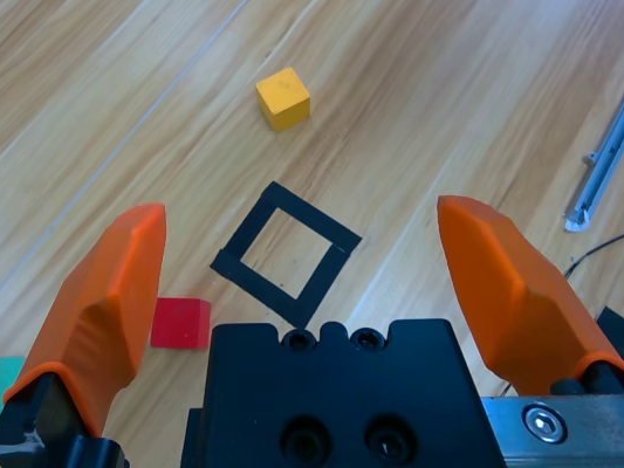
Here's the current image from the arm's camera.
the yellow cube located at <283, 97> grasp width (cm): 5
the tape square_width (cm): 10
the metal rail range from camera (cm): 43
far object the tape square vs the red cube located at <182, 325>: tape square
